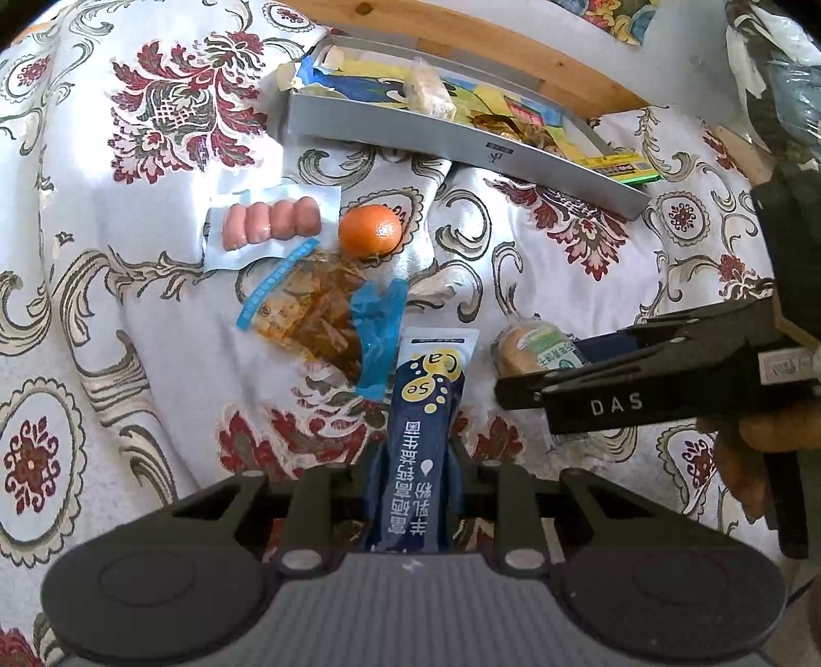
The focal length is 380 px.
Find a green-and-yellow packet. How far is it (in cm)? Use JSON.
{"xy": [623, 167], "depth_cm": 32.6}
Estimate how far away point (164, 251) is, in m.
0.177
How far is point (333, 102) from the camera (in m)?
0.226
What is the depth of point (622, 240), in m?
0.298
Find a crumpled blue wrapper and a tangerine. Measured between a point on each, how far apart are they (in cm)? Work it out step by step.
Crumpled blue wrapper: pixel (377, 328), depth ≈ 20.3 cm
Tangerine: pixel (370, 231), depth ≈ 20.8 cm
Gap across the image ≈ 5.7 cm
Depth gap = 20.8 - 20.3 = 0.5 cm
Straight-line distance = √(gap across the image² + depth gap²) = √(5.7² + 0.5²) = 5.7 cm
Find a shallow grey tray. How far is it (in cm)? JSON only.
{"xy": [462, 143], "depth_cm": 26.4}
